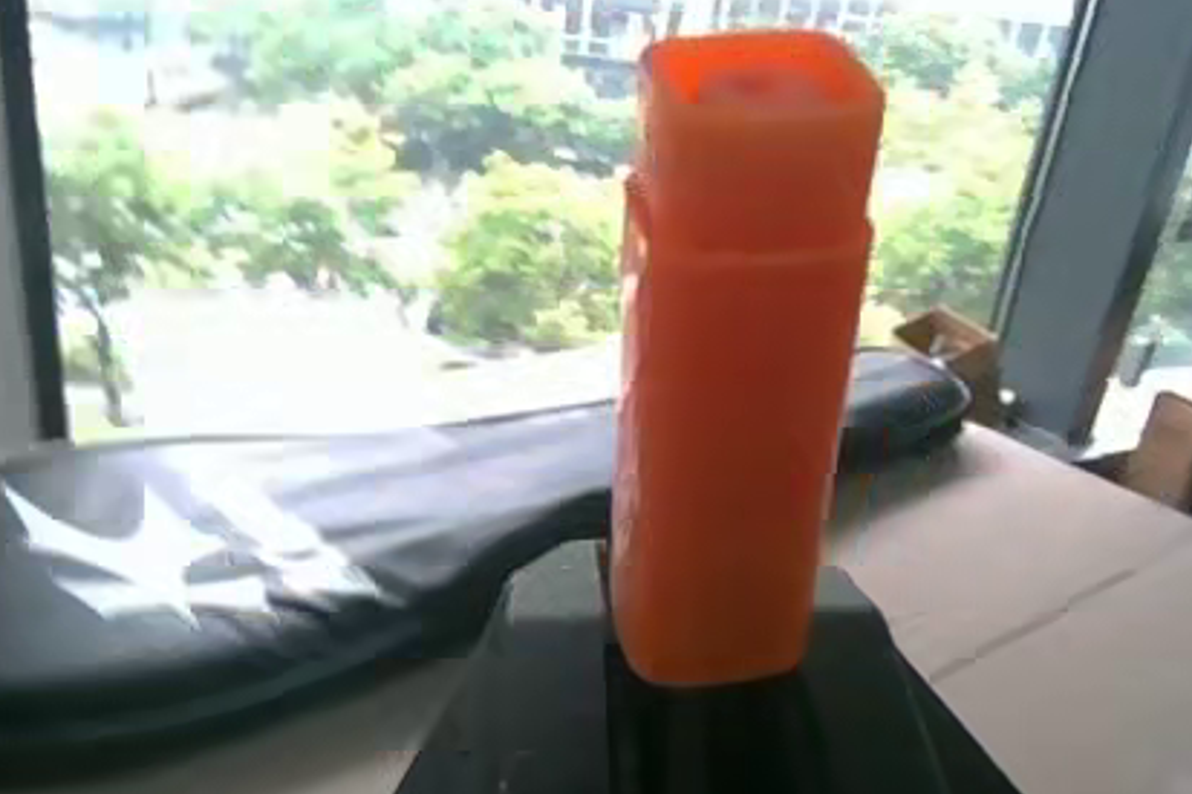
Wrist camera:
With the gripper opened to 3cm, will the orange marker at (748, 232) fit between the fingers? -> Yes.
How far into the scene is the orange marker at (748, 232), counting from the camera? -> 60mm.
